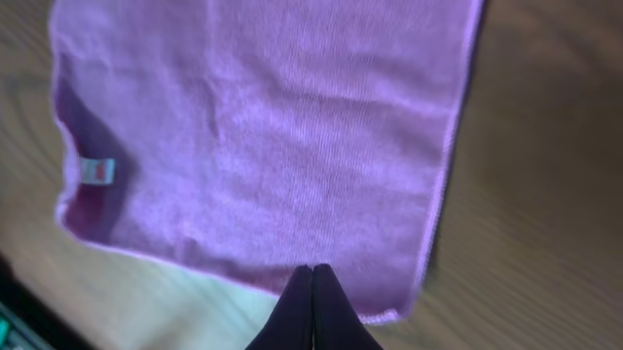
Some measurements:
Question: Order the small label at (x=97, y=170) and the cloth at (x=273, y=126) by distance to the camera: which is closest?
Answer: The cloth

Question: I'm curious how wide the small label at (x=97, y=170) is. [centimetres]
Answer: 2.1 centimetres

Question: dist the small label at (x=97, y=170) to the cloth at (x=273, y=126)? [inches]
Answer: 6.1 inches

